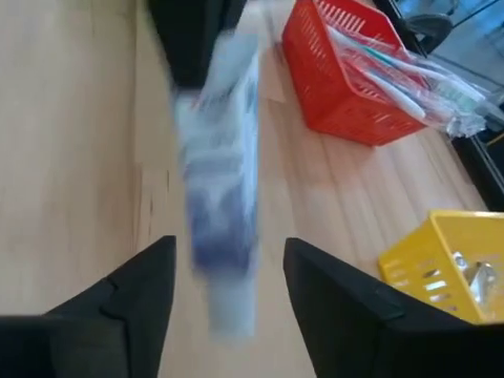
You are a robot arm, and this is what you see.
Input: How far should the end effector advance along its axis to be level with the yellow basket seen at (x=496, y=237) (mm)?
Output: 148 millimetres
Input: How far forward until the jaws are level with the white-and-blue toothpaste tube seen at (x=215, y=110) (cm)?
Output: 2.0 centimetres
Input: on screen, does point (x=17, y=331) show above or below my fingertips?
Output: Below
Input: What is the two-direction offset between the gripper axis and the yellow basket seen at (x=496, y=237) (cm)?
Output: Right: 22.6 centimetres and down: 7.6 centimetres
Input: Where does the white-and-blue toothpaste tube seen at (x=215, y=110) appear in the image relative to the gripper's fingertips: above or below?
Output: Above
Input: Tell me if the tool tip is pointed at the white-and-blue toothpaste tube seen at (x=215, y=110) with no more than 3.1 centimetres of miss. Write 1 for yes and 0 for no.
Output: 0
